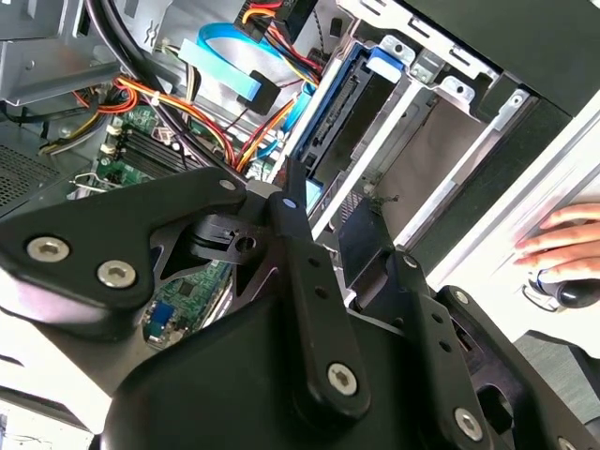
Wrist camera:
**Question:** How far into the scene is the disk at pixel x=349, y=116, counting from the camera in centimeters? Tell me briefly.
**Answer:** 19.3cm, roughly.

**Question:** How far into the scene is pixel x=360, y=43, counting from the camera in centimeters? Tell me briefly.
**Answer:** 18.0cm, roughly.

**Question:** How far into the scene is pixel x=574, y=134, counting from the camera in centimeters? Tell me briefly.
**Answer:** 33.7cm, roughly.

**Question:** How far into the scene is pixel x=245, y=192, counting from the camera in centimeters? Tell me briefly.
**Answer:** 11.3cm, roughly.

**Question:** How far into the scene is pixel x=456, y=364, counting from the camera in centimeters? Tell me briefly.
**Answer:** 8.1cm, roughly.

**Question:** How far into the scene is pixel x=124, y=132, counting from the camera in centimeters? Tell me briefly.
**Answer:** 33.7cm, roughly.

